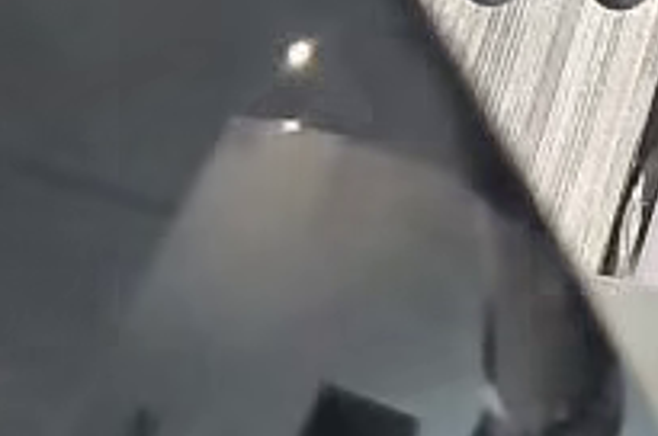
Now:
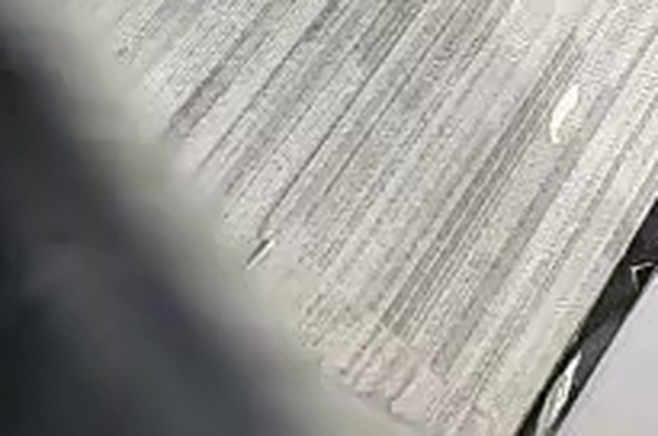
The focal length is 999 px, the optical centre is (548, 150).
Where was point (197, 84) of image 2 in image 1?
out of view
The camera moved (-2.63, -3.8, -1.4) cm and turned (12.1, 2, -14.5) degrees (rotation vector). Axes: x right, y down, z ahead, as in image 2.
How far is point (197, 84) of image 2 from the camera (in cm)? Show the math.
Same point in image 1: out of view, so can't triangulate
Estimated depth ≈ 66.5 cm
